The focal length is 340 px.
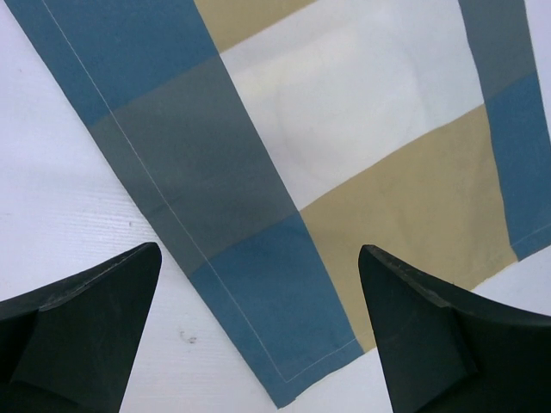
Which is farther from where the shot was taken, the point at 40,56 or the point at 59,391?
the point at 40,56

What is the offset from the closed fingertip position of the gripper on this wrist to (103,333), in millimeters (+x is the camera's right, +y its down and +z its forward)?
(-45, 19, -50)

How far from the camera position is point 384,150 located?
11.57 inches

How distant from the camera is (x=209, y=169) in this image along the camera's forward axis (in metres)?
0.266

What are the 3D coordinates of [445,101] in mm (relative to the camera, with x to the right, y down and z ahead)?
(154, -98, 295)

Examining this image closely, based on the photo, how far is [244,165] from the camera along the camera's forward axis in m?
0.271

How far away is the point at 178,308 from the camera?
291 millimetres

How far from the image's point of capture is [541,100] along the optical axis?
1.044 feet

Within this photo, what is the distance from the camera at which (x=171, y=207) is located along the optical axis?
0.267 meters

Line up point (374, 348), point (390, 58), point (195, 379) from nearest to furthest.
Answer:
1. point (390, 58)
2. point (195, 379)
3. point (374, 348)

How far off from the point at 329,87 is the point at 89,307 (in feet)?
0.785

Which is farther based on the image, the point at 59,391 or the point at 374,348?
the point at 374,348

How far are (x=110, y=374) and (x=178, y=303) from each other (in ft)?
0.623

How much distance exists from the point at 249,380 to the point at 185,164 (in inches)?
8.49

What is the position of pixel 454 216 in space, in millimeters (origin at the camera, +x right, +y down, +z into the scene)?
(179, 4, 327)

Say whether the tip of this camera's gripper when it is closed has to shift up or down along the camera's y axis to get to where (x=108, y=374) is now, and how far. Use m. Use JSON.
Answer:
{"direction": "down", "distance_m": 0.033}

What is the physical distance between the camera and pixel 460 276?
1.136 ft

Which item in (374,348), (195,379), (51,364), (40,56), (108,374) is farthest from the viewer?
(374,348)

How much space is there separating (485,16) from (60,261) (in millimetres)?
405

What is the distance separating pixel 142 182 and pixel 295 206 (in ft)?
0.411

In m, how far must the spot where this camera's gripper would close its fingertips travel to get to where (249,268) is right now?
0.150

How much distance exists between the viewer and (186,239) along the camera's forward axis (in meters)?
0.276

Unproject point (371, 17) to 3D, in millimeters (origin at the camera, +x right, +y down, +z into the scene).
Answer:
(79, -154, 264)

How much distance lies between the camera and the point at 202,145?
0.857 ft

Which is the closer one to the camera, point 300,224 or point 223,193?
point 223,193

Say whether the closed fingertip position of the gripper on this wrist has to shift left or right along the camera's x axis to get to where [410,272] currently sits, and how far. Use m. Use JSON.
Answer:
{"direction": "right", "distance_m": 0.049}

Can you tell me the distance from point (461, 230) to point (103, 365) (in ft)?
1.099
